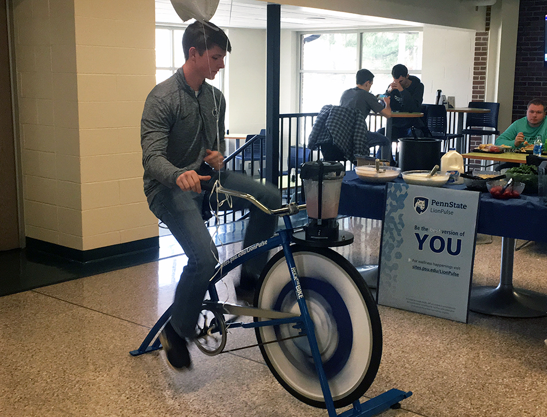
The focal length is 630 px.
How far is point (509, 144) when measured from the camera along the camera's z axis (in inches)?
226

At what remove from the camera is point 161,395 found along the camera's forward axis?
2.61 m

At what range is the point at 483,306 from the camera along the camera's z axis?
3686 mm

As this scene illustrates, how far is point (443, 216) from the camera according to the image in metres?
3.45

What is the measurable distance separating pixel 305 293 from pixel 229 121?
12212 millimetres

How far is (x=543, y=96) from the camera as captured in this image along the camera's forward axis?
33.5 feet

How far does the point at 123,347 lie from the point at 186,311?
74cm

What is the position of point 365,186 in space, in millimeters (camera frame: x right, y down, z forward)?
(551, -133, 3742)

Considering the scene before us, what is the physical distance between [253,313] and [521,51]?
9413 millimetres

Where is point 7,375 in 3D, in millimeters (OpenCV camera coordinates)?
(-1189, 747, 2807)

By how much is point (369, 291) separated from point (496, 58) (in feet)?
29.7

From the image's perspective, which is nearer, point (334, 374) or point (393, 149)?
point (334, 374)

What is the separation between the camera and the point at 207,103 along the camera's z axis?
261 centimetres

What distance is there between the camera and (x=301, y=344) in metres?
2.40

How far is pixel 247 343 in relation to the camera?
3205 millimetres

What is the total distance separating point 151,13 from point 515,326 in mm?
3336

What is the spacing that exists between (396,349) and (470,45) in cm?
852

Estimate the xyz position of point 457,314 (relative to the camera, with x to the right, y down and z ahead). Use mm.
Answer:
(1013, 587, 3455)

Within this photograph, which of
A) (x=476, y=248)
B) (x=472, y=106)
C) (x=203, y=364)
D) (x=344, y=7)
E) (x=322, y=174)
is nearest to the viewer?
(x=322, y=174)

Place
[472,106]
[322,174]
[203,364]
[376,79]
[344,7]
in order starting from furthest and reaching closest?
[376,79] > [472,106] > [344,7] > [203,364] > [322,174]

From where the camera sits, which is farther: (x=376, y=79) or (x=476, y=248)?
(x=376, y=79)

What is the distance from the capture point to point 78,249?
4.54 metres

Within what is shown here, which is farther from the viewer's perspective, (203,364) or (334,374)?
(203,364)
